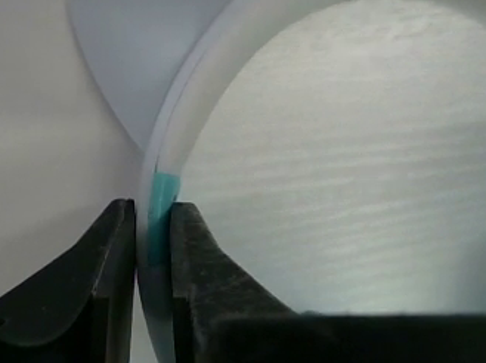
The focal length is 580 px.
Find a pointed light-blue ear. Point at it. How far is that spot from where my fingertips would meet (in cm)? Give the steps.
Where the fingertips would meet: at (152, 212), depth ≈ 14.9 cm
Pointed light-blue ear: at (136, 30), depth ≈ 16.7 cm
Forward = object depth − fingertip depth = 16.7 − 14.9 = 1.8 cm
Right of the fingertips ≈ -0.5 cm
Down from the fingertips ≈ -5.1 cm
Straight-line distance = √(forward² + right² + down²) = √(1.8² + (-0.5)² + (-5.1)²) = 5.4 cm
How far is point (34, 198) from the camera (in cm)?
17.1
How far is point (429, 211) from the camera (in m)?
0.18
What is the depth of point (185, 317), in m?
0.08
